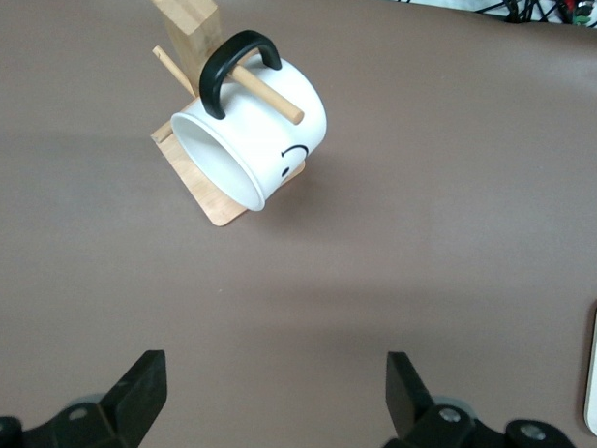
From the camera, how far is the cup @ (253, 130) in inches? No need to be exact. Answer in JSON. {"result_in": 10}
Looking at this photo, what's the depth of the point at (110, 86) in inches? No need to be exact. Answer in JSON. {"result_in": 21}
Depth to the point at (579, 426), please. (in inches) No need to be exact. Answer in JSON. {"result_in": 23}
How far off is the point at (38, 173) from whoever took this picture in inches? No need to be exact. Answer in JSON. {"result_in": 21}
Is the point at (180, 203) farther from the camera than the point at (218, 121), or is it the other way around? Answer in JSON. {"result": "point at (180, 203)"}
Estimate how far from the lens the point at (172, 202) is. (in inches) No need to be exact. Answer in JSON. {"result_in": 21}
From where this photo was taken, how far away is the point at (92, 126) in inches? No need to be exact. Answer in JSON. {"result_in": 21}
